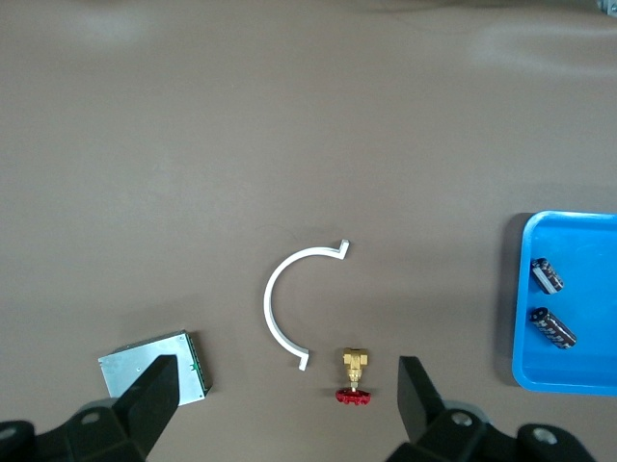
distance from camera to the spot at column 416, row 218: 22 inches
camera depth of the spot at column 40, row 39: 22 inches
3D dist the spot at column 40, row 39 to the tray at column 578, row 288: 35 inches
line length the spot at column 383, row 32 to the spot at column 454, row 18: 4 inches
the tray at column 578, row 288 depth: 22 inches
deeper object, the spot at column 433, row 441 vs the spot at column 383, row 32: the spot at column 383, row 32
